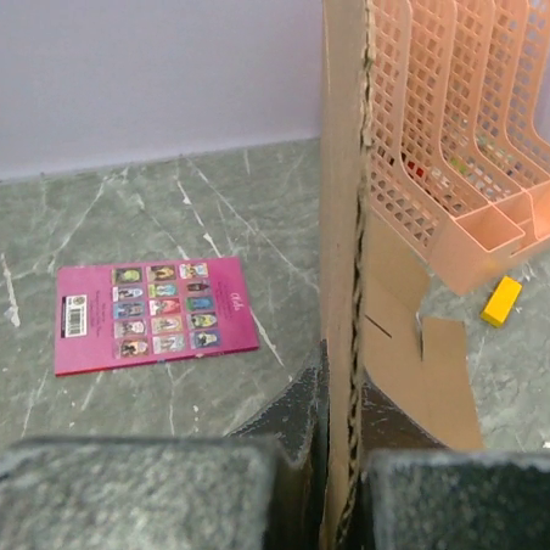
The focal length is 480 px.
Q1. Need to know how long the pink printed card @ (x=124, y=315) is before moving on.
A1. 19.7 cm

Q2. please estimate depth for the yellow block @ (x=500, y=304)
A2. 63.3 cm

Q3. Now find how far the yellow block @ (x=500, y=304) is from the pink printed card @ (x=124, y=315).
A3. 46.1 cm

